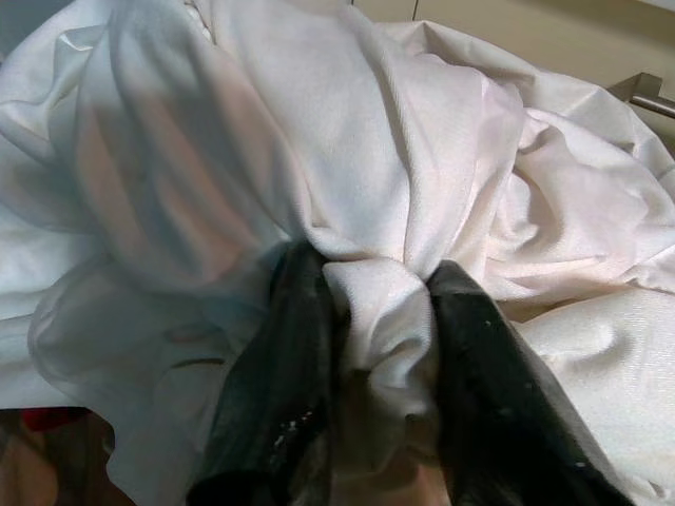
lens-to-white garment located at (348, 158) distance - 86 millimeters.
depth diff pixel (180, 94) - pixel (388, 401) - 26 millimeters.
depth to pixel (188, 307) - 105 millimeters.
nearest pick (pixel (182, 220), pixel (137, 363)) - Pixel (182, 220).
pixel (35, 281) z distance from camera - 134 millimeters.
